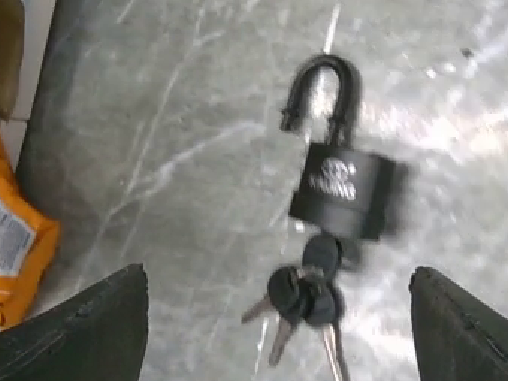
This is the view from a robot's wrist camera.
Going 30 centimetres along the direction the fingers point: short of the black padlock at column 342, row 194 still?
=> no
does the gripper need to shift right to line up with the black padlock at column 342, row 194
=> yes
